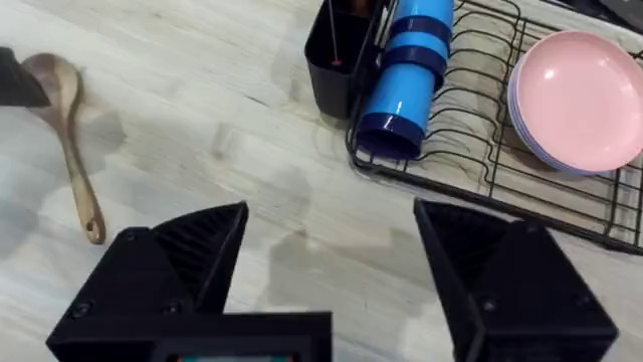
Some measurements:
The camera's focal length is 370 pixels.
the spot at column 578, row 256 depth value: 45.9 centimetres
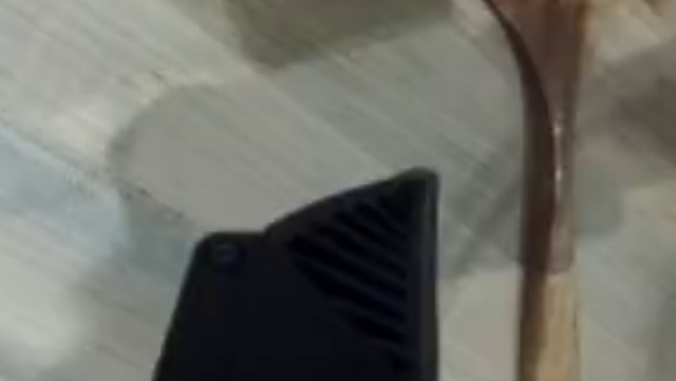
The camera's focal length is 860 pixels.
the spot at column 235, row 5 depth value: 23.1 centimetres
